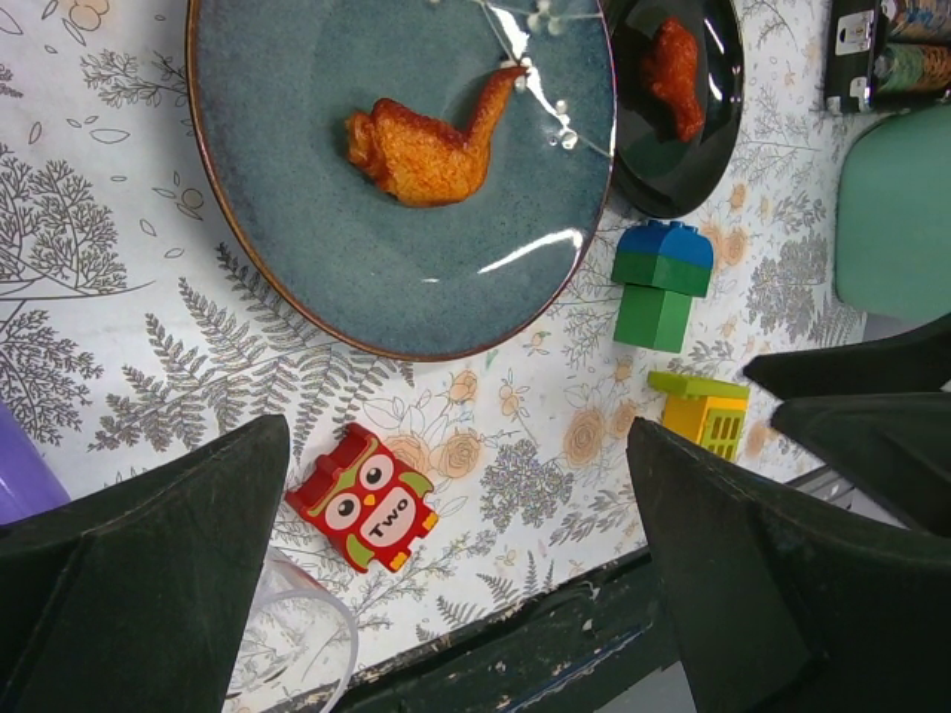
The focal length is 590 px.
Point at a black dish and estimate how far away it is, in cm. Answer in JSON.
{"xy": [664, 177], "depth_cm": 36.9}
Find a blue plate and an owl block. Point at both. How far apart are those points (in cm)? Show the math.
Blue plate: pixel (407, 282), depth: about 26.5 cm
Owl block: pixel (361, 496), depth: about 26.9 cm
Difference in the image plane: about 10.1 cm
Depth difference = 26.9 - 26.5 = 0.4 cm
Distance = sqrt(difference in the image plane^2 + depth difference^2) = sqrt(10.1^2 + 0.4^2) = 10.1 cm
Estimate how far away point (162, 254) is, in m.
0.214
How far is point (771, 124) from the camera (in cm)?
45.4
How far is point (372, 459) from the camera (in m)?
0.269
